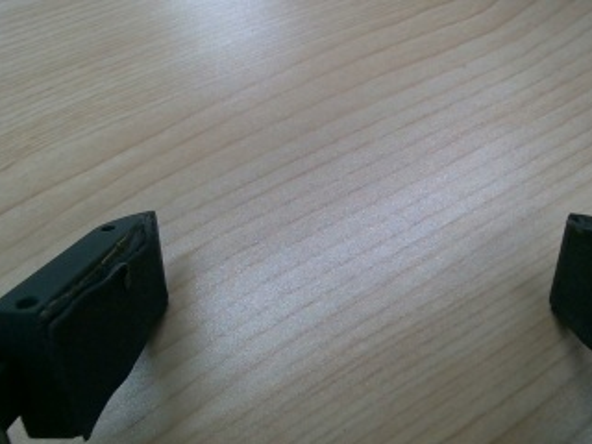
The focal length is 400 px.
Given 5.1 cm, is the surface at <143, 241> nearer the camera than that? (yes/no) -> no
Roughly how far is the surface at <380, 378> from the surface at <185, 102> in the actual scene? [centimeters] Just the number. -> 9.5
Need depth of the surface at <285, 254> from the camera. [centimeters] Just the number. -> 10.2
the surface at <380, 378> or the surface at <232, 191> nearer to camera -> surface at <380, 378>
What is the true 3D distance from the surface at <285, 254> to the surface at <143, 241>? [centimeters] Just the number. -> 3.5
